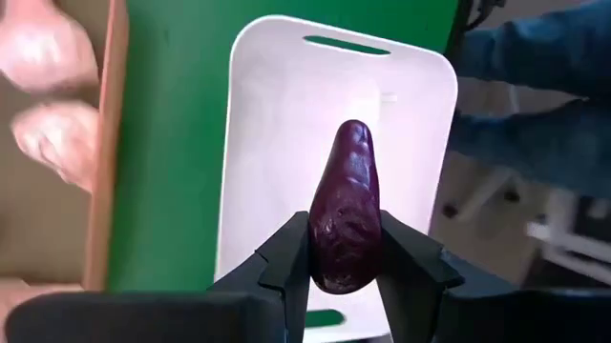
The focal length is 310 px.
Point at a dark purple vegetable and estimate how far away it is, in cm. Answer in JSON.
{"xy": [345, 211], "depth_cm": 8.6}
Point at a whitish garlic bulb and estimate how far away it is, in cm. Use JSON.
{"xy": [48, 58], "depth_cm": 16.0}
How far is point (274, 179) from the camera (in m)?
0.25
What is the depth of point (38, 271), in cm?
21.6
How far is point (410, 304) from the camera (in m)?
0.07
